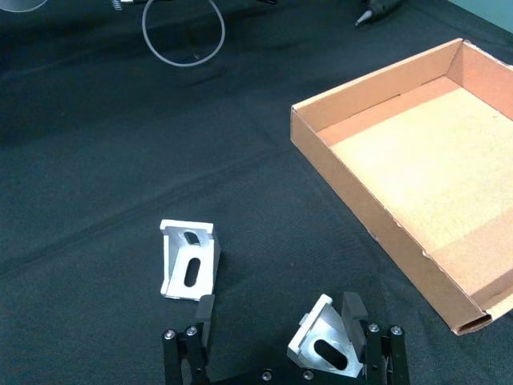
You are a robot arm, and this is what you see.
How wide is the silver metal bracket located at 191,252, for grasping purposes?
~0.037 metres
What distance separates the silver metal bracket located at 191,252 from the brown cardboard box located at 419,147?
~0.221 metres
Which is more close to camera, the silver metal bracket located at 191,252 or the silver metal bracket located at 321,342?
the silver metal bracket located at 321,342
